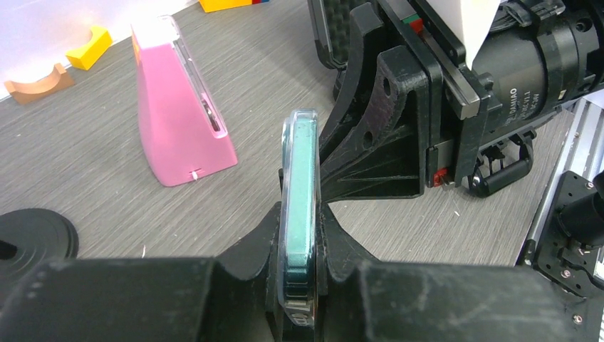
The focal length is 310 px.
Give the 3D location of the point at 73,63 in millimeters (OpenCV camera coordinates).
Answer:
(-367, -174, 488)

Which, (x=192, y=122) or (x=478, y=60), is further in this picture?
(x=192, y=122)

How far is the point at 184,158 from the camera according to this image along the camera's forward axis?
1.248 feet

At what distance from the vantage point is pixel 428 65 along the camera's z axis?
11.4 centimetres

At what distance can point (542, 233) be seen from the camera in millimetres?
439

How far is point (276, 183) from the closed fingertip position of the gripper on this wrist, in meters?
0.287

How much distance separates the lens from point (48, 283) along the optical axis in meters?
0.032

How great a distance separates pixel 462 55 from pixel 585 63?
65 millimetres

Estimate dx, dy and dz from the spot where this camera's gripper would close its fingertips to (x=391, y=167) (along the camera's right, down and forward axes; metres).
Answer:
(0.055, -0.021, 0.030)

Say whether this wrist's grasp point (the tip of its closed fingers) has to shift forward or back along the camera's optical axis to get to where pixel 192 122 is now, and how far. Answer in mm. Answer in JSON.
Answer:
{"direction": "forward", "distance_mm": 196}

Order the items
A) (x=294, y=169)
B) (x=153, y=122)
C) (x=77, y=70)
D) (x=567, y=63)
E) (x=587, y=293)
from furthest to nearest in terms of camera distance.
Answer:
(x=77, y=70) → (x=587, y=293) → (x=153, y=122) → (x=567, y=63) → (x=294, y=169)

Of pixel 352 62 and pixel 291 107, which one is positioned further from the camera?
pixel 291 107

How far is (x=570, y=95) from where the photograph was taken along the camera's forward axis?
0.143 metres

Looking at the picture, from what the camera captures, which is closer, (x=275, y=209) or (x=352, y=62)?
(x=275, y=209)

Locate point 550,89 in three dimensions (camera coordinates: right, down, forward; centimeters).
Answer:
(11.1, -3.7, 13.6)

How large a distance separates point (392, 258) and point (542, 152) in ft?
1.156

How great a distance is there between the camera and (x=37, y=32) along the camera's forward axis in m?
0.446

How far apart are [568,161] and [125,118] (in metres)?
0.724

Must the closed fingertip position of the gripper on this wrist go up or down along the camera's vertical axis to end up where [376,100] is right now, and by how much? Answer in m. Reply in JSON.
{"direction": "up", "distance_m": 0.050}

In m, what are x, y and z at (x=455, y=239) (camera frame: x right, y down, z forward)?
(0.213, 0.093, 0.424)

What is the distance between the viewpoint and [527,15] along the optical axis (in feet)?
0.432

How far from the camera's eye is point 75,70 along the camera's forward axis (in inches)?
19.27

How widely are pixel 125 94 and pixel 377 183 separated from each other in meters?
0.450

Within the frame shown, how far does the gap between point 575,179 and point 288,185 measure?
0.591 metres

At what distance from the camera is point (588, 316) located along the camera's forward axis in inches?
15.33

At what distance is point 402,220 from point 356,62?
32.0 cm

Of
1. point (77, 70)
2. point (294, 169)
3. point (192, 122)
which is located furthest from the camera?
point (77, 70)
